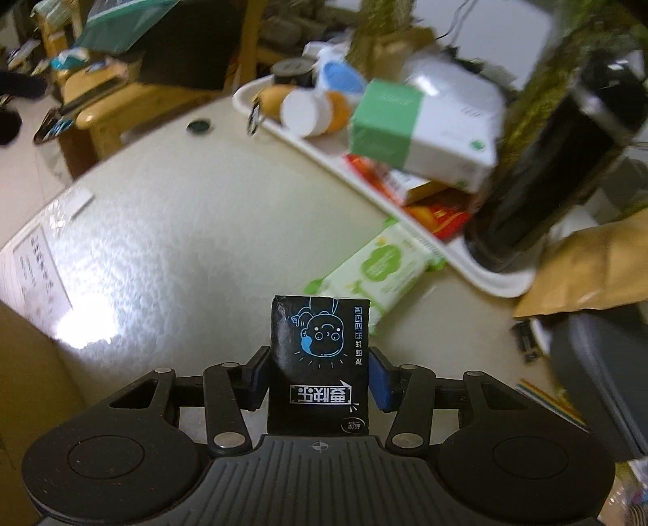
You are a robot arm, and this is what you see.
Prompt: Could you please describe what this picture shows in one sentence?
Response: A black robotic gripper is at a small black packet with a blue cartoon drawing, above a pale table with a white tray full of assorted items.

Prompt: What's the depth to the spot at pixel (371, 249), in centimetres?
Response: roughly 24.8 cm

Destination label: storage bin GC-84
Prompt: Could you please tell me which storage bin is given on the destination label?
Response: Bin GC-84

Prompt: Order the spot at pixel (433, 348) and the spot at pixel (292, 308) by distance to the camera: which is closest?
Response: the spot at pixel (292, 308)

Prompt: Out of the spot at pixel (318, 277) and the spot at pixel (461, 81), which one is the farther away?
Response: the spot at pixel (461, 81)

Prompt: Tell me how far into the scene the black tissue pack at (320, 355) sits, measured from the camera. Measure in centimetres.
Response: roughly 13.0 cm

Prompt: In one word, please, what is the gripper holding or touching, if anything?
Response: Packet

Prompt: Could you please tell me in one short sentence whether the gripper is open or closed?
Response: The gripper is partly open, with its jaws apart on either side of a packet.

